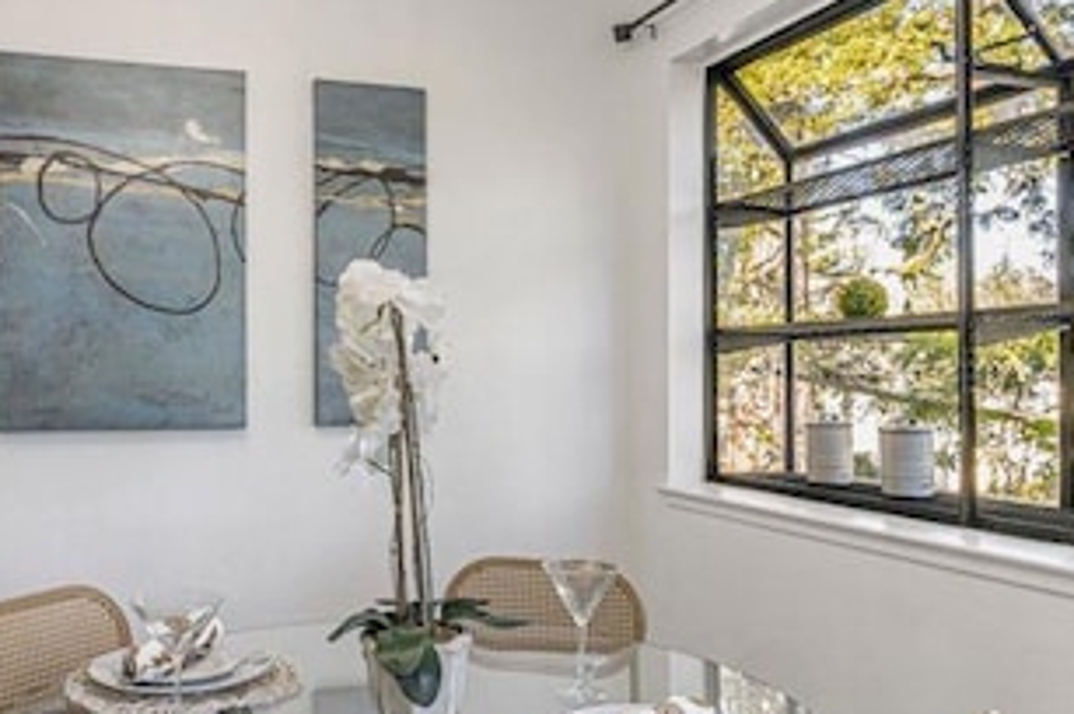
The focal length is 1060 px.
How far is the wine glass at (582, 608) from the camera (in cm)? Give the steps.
Endpoints: (554, 558), (587, 701)
Physical size ≈ 22.1 cm
Size in the image = √((587 − 554)² + (701 − 558)²) = 147 px
Distance from the camera = focal length × physical size / size in the image = 1060 × 22.1 / 147 = 159.4 cm
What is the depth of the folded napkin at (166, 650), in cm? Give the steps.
Endpoints: (122, 658), (217, 647)
Physical size ≈ 15.4 cm
Size in the image = √((217 − 122)² + (658 − 647)²) = 96 px
Distance from the camera = focal length × physical size / size in the image = 1060 × 15.4 / 96 = 170.0 cm
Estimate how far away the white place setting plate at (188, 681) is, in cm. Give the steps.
Endpoints: (80, 674), (270, 673)
Physical size ≈ 30.5 cm
Size in the image = √((270 − 80)² + (674 − 673)²) = 190 px
Distance from the camera = focal length × physical size / size in the image = 1060 × 30.5 / 190 = 170.2 cm
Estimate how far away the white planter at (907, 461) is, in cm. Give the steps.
Endpoints: (907, 424), (907, 499)
Physical size ≈ 16.3 cm
Size in the image = 499 − 424 = 75 px
Distance from the camera = focal length × physical size / size in the image = 1060 × 16.3 / 75 = 230.4 cm
